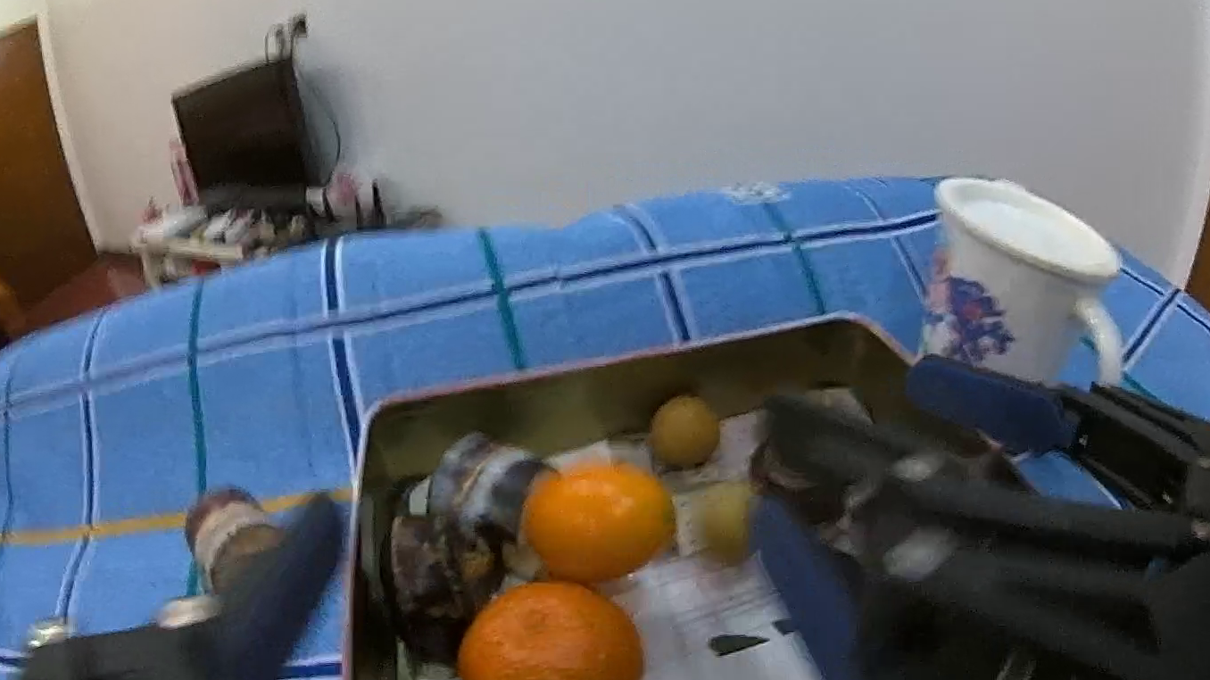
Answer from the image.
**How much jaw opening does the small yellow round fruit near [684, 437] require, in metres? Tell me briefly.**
Just about 0.027 metres.

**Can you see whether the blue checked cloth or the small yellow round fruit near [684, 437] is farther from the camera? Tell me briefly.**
Farther: the blue checked cloth

